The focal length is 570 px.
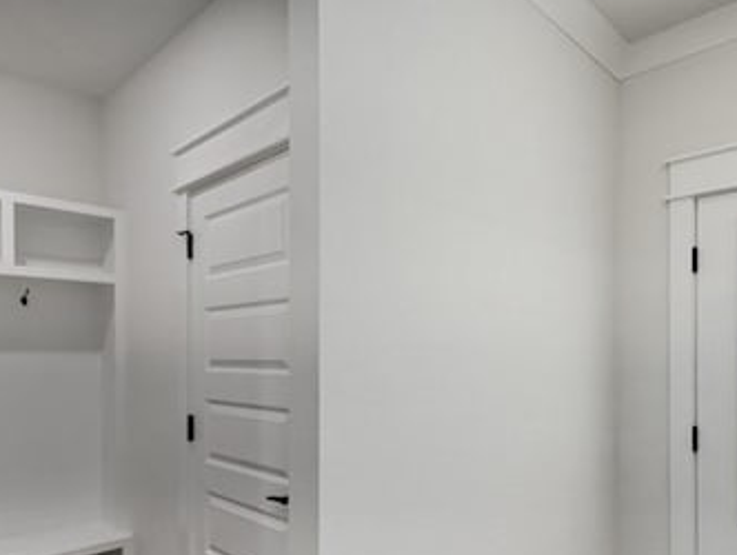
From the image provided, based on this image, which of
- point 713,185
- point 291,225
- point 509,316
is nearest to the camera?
point 291,225

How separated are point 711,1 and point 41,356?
3.14 meters

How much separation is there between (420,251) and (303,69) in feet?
1.72

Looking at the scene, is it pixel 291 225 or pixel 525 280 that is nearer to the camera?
pixel 291 225

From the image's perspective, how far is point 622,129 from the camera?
254cm

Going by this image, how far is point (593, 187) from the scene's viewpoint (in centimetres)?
235

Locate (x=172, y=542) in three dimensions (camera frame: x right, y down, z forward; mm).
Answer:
(-781, 1076, 2241)

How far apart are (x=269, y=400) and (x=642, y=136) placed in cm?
190

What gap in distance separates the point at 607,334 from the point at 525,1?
130 cm

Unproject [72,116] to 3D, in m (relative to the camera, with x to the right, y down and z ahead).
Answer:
(-1.31, -0.69, 2.84)

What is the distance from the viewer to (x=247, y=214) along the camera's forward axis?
2030 millimetres

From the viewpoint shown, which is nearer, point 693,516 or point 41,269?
point 693,516

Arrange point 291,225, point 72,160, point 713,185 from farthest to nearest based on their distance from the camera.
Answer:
point 72,160
point 713,185
point 291,225

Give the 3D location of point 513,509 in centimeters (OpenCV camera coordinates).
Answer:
(49, 78, 178)

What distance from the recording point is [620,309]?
7.95 ft

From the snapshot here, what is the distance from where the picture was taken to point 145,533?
243cm

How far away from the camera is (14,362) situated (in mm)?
2611

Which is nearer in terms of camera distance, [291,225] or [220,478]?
[291,225]

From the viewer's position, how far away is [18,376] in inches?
103

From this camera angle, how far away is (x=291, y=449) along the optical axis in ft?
4.38

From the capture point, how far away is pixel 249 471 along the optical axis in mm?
1901

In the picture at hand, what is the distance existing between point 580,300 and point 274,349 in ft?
3.97

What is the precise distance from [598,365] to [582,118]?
3.25ft
